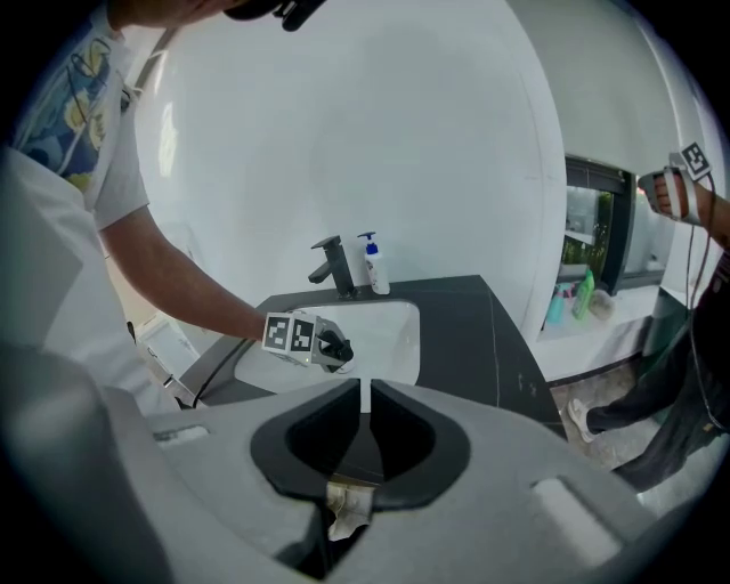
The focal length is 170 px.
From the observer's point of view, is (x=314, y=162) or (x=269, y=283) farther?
(x=269, y=283)

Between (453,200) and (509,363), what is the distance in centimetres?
39.3

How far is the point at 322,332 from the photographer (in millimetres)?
342

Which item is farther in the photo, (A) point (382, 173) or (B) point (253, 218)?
(B) point (253, 218)

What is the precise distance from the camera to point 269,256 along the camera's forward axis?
0.606 m

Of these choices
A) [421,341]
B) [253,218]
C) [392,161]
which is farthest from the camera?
[253,218]

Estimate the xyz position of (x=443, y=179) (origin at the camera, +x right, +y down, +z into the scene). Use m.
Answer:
(0.195, -0.287, 0.372)

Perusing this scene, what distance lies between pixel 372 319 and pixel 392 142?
479mm

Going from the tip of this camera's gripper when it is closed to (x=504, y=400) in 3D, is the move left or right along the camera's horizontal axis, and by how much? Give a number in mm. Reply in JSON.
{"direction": "right", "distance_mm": 183}

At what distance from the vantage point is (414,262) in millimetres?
498

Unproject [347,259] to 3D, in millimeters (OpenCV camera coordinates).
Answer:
(-61, -105, 542)

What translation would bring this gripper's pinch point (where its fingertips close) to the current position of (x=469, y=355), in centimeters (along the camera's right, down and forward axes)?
(17.1, 4.7, 13.6)

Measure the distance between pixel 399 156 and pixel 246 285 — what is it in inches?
31.73

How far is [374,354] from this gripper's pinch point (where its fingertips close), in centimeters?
35.7

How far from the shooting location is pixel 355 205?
459mm

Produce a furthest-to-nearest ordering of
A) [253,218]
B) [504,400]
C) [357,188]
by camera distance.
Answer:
[253,218] > [357,188] > [504,400]

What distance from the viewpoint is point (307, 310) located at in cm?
54.4

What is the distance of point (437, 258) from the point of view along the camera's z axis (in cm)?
47.4

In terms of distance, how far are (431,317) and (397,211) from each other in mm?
294

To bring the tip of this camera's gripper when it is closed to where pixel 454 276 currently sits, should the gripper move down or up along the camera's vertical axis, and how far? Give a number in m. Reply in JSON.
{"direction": "up", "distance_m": 0.100}

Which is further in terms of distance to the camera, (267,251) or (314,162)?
(267,251)

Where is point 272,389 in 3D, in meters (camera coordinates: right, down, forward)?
(-0.199, 0.205, 0.310)

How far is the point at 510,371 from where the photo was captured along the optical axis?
0.193 meters

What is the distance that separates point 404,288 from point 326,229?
0.295 metres

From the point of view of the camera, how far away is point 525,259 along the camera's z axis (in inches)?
15.60

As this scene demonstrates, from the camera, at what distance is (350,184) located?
431 millimetres

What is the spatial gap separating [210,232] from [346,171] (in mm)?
715
